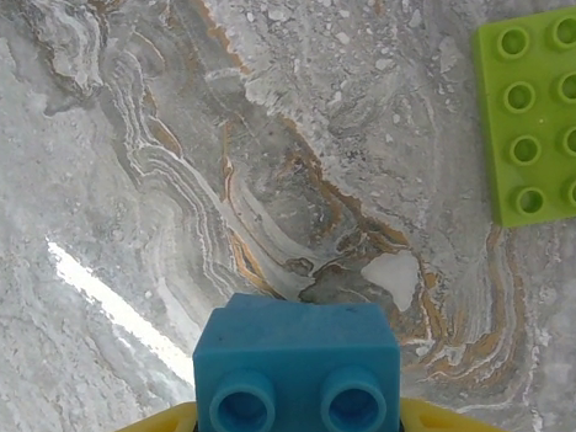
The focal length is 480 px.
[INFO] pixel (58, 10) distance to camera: 16.7 cm
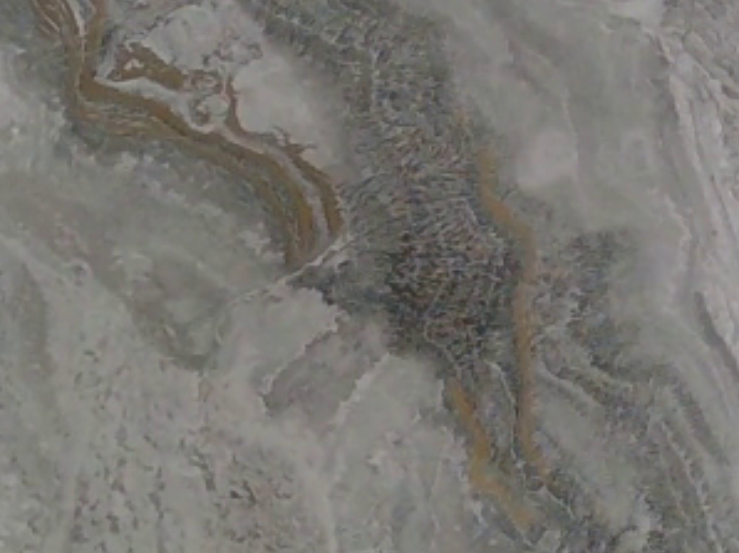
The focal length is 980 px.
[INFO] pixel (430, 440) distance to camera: 17.3 cm
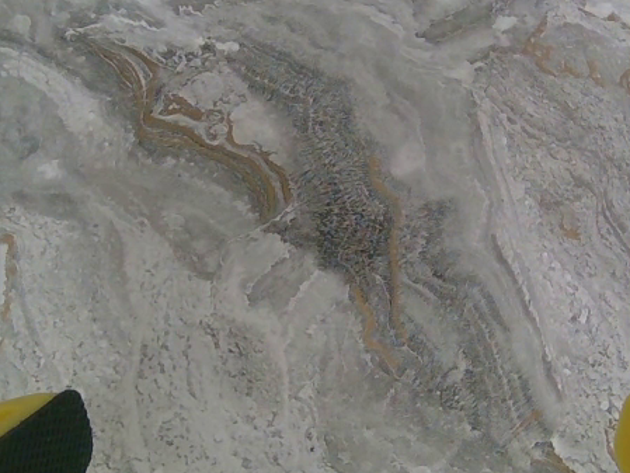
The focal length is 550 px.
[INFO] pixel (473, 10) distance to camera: 21.1 cm
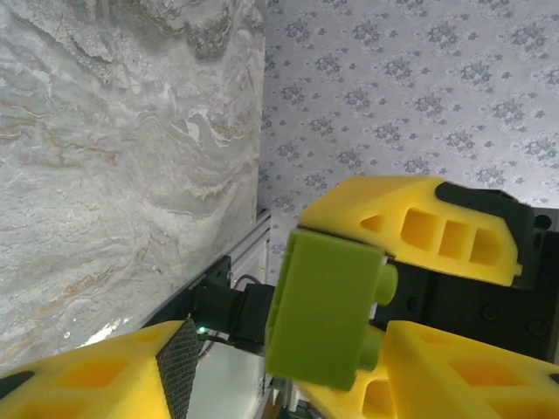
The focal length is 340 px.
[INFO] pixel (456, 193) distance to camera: 9.8 cm
